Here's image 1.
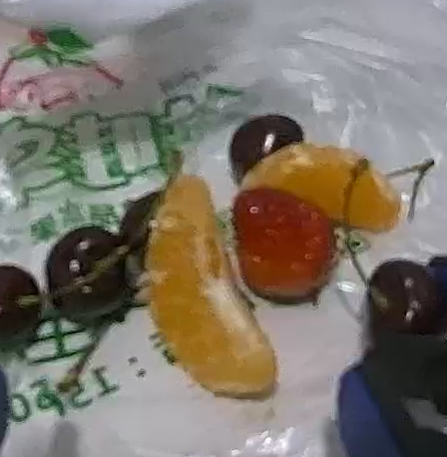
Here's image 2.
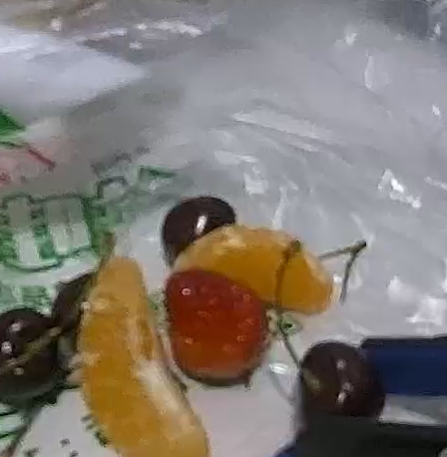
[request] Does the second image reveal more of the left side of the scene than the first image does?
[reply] no
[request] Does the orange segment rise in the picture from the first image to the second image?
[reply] no
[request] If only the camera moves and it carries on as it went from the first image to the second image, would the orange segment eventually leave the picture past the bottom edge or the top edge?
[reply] the bottom edge
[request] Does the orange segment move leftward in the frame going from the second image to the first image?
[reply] no
